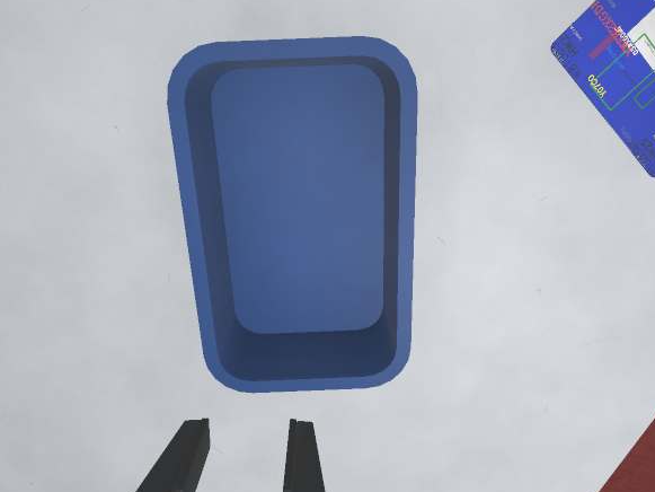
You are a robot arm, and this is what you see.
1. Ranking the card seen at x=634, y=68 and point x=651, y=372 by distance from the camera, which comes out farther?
point x=651, y=372
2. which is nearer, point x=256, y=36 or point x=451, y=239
point x=256, y=36
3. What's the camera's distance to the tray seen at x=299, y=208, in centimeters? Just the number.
22.3
